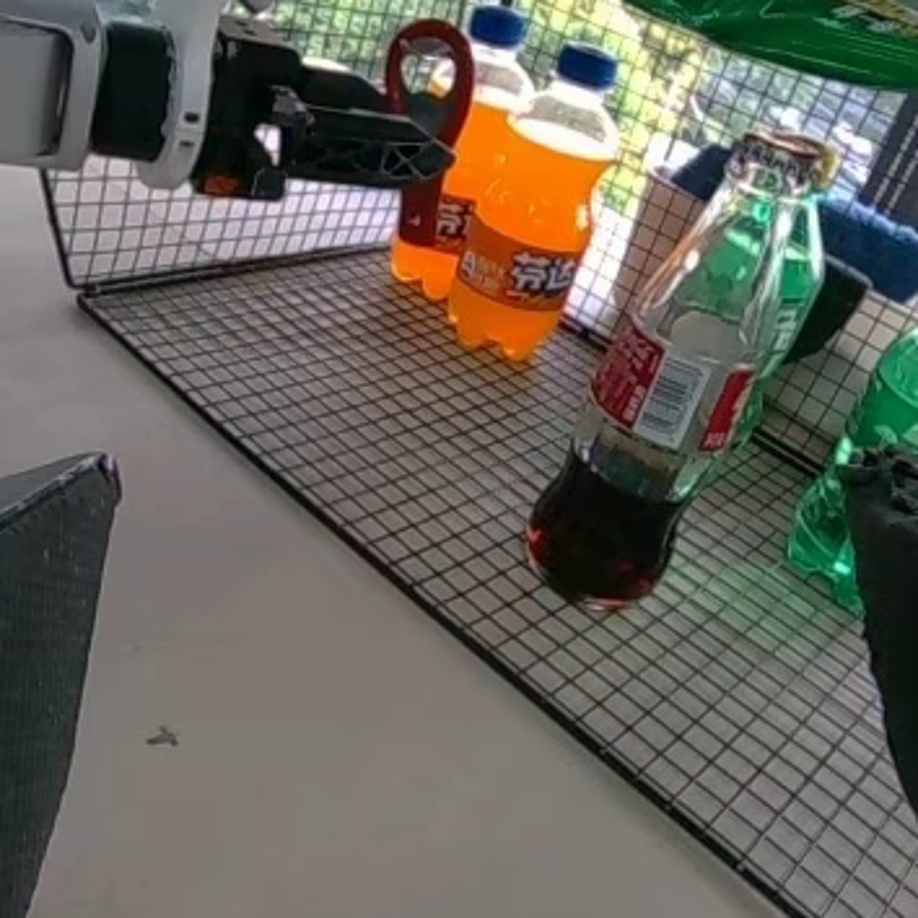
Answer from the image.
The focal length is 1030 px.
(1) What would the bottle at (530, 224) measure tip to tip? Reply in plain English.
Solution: I'd say 146 mm.
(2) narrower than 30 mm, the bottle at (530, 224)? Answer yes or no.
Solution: No.
